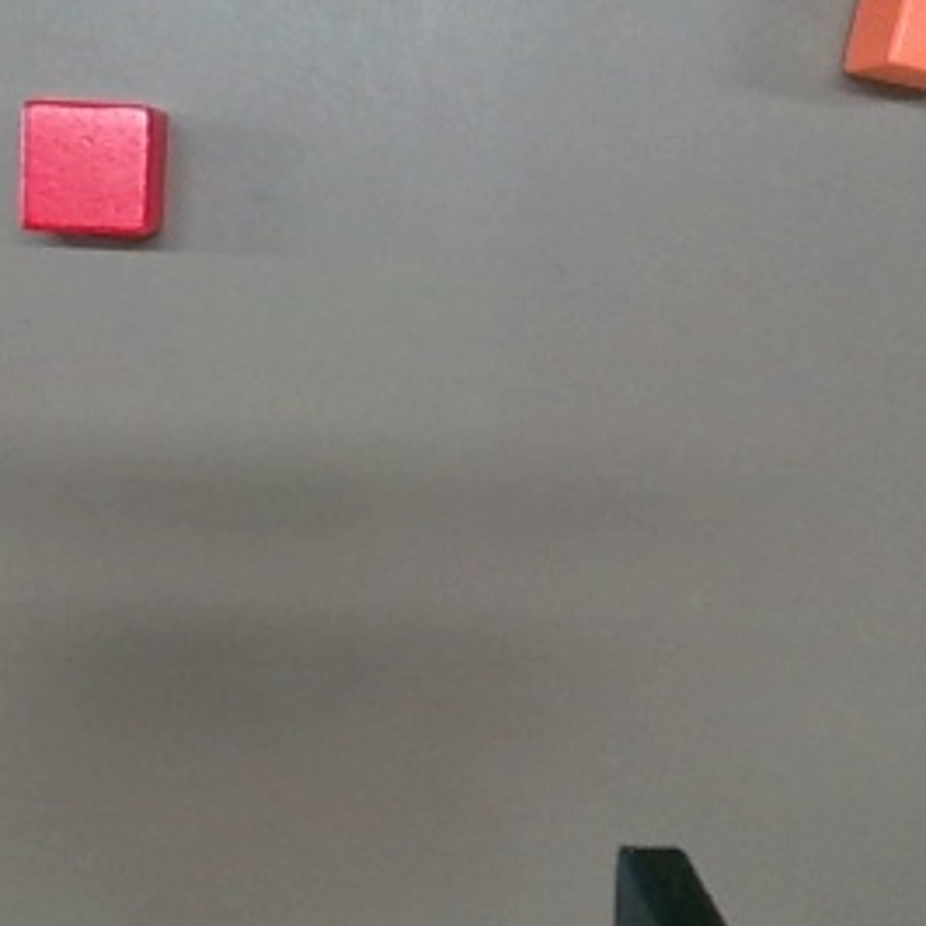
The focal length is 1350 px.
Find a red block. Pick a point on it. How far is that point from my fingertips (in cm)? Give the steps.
Where the fingertips would meet: at (222, 876), depth ≈ 16.4 cm
Red block: at (92, 158), depth ≈ 50.6 cm
Forward = object depth - fingertip depth = 50.6 - 16.4 = 34.2 cm
Right of the fingertips ≈ -7.0 cm
Down from the fingertips ≈ -14.0 cm
Distance = sqrt(forward^2 + right^2 + down^2) = sqrt(34.2^2 + (-7.0)^2 + (-14.0)^2) = 37.6 cm
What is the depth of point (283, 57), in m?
0.546
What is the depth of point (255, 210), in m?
0.555
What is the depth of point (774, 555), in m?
0.577
